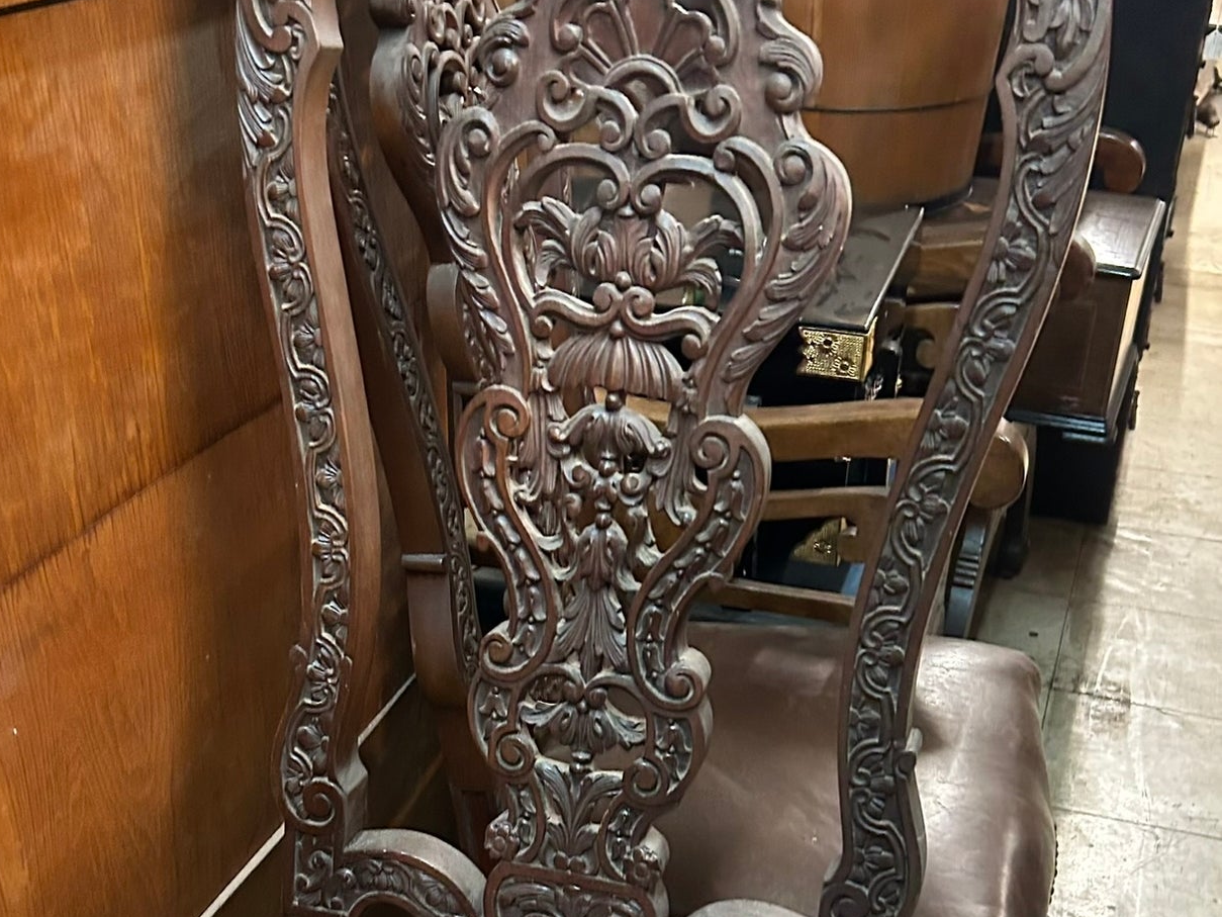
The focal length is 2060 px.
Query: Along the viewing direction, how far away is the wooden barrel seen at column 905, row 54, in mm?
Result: 2633 mm.
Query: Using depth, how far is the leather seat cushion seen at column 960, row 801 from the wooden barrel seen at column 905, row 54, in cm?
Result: 114.6 cm.
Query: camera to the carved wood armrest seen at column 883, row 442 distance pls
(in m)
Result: 2.259 m.
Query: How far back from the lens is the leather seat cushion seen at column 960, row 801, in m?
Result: 1.938 m.
